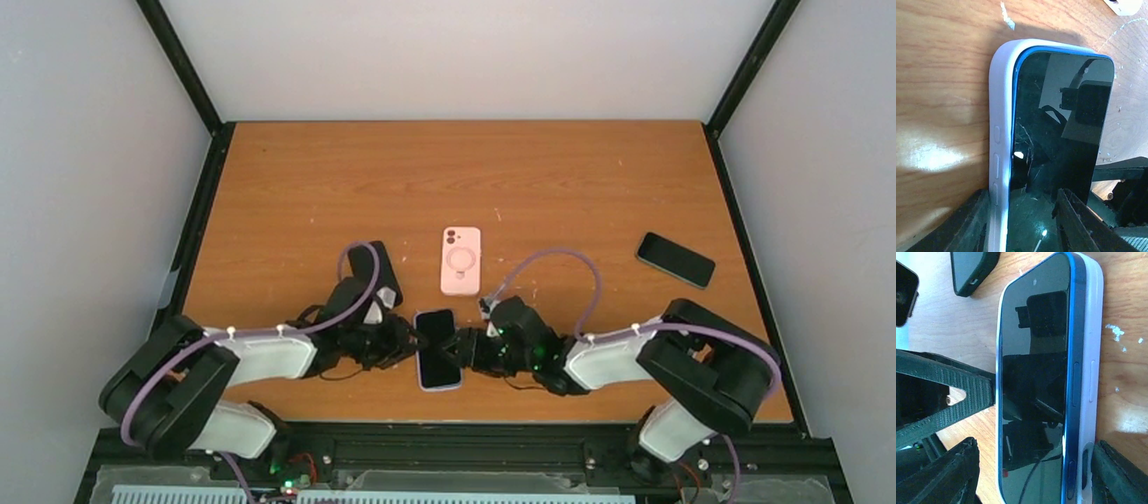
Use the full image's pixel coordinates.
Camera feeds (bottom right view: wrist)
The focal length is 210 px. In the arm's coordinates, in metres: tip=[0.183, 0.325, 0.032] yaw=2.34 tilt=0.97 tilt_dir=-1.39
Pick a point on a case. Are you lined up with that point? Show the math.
Case: pixel (1092, 357)
Going straight down, the gripper lands at: (1044, 444)
Offset right in the picture ≈ 0.021 m
Offset up in the picture ≈ 0.041 m
Picture right, in the arm's axes = (cos(yaw), sin(yaw)) = (cos(2.34), sin(2.34)) = (-0.696, 0.718)
Picture up, in the arm's axes = (-sin(yaw), cos(yaw)) = (-0.718, -0.696)
Move = offset right · picture right + offset up · picture up = 0.021 · (-0.696, 0.718) + 0.041 · (-0.718, -0.696) = (-0.044, -0.013) m
Goal = tip + move = (0.183, 0.325) + (-0.044, -0.013) = (0.139, 0.312) m
Length of the move = √((-0.044)² + (-0.013)²) = 0.046 m
Lined up (within 0.02 m)? 0.046 ≥ 0.02, so no
